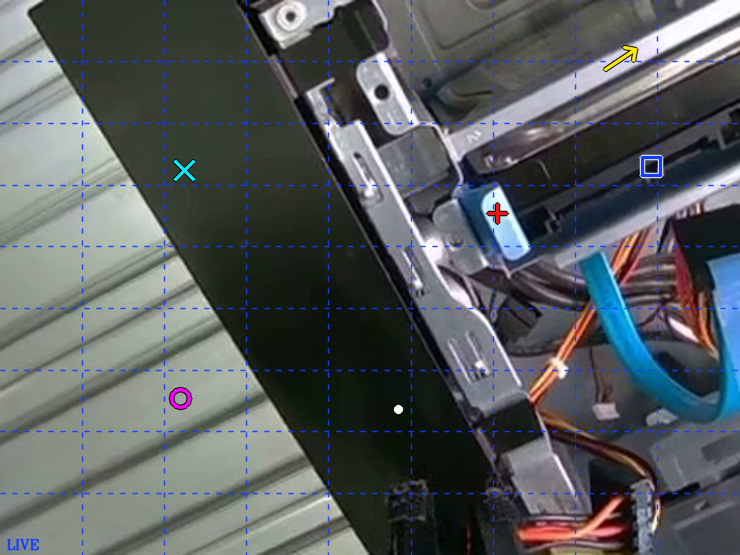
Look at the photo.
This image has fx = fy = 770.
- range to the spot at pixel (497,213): 0.163 meters
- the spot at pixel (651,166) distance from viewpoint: 0.171 meters
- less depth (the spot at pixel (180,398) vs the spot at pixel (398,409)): the spot at pixel (398,409)
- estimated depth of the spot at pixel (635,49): 0.160 meters
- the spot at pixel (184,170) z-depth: 0.149 meters
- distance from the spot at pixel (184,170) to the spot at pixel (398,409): 0.067 meters
